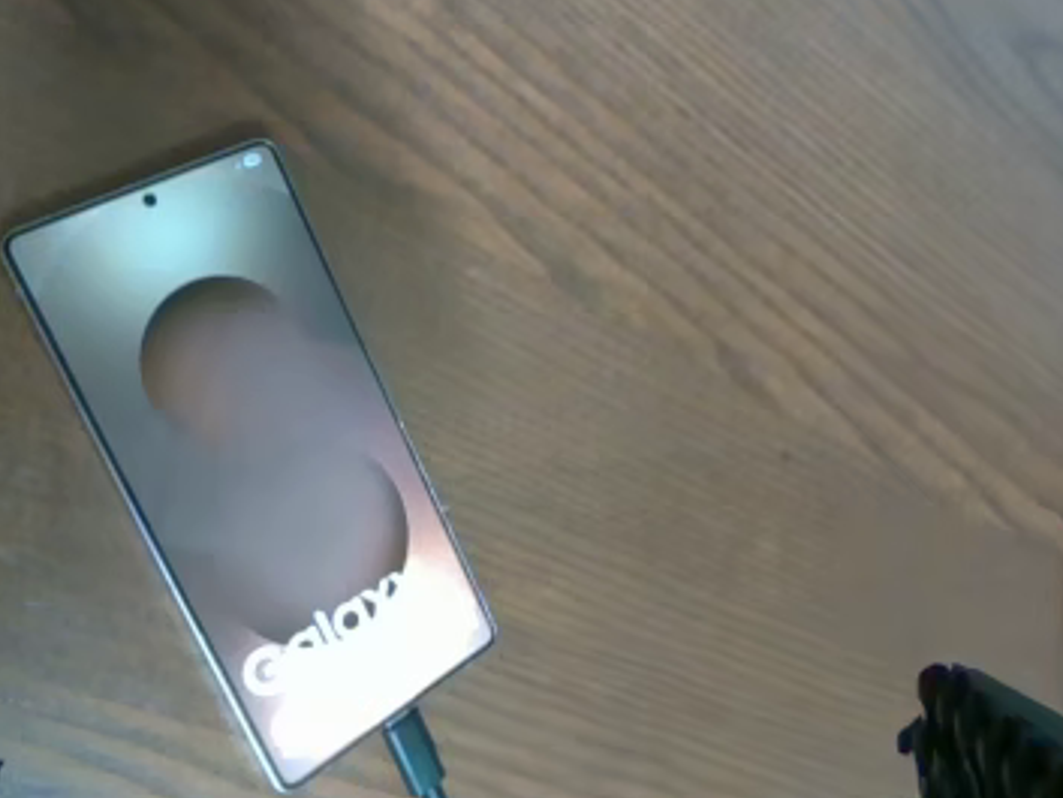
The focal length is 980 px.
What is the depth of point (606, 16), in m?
0.353
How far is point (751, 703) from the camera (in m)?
0.365
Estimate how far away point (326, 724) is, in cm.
27.1
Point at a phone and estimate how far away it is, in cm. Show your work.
Position in the image: (176, 281)
Opposite edges: (133, 186), (381, 725)
Size in the image = √((381 − 133)² + (725 − 186)²) = 593 px
True size ≈ 16.2 cm
Distance = focal length × true size / size in the image = 980 × 16.2 / 593 = 26.8 cm
